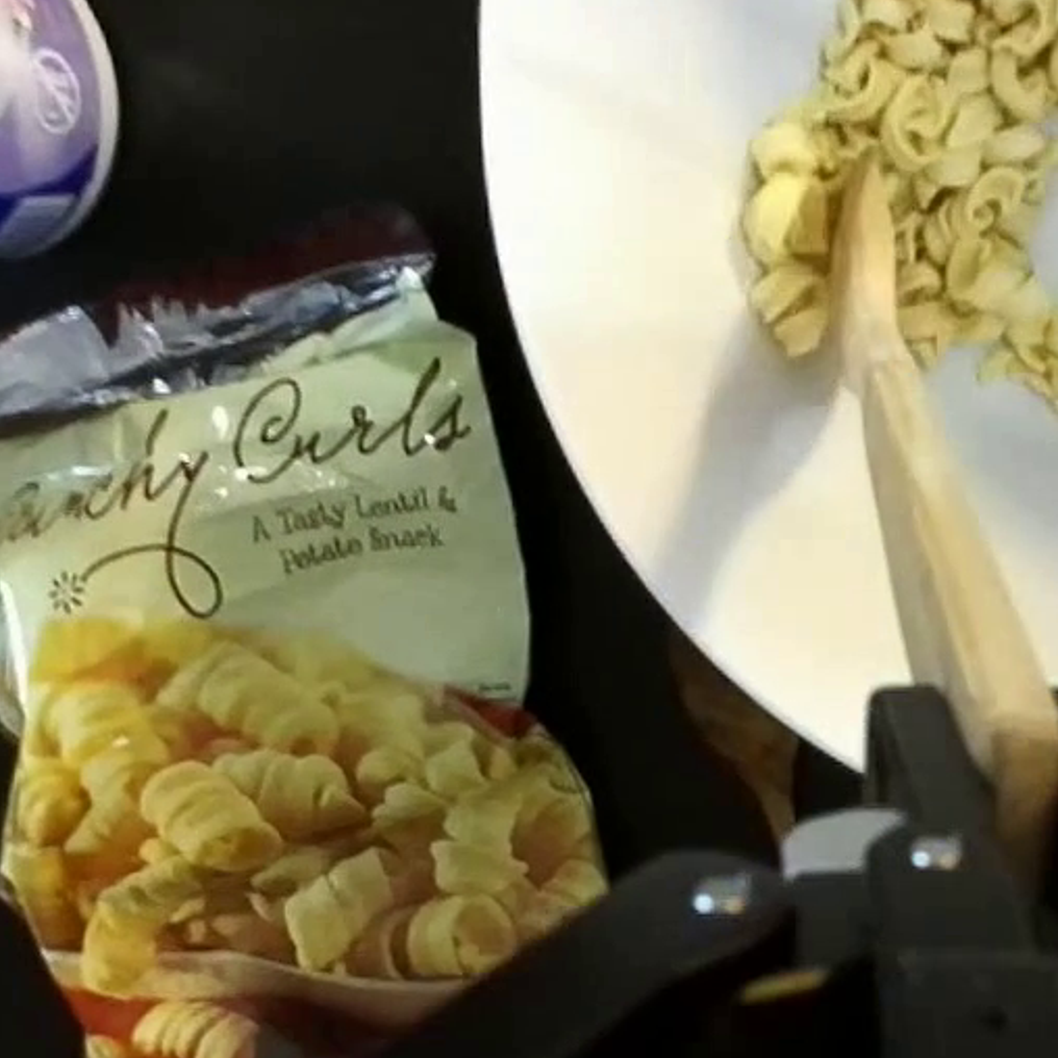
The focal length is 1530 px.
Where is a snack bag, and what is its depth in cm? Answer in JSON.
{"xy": [198, 486], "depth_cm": 46.2}
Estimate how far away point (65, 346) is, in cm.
49.6
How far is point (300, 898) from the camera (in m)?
0.521
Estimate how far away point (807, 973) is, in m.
0.121
